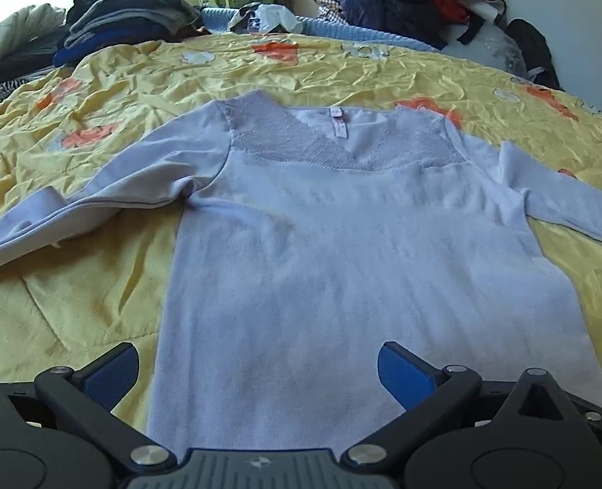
Quick check: how far is the spot at pixel [362, 437] from the spot at pixel [561, 354]? [cm]
about 15.5 cm

For this image, determine the depth of the spot at pixel [561, 354]. [cm]
about 20.0 cm

Tell me which of the spot at pixel [524, 223] and the spot at pixel [169, 75] sits nearer to the lens.
the spot at pixel [524, 223]

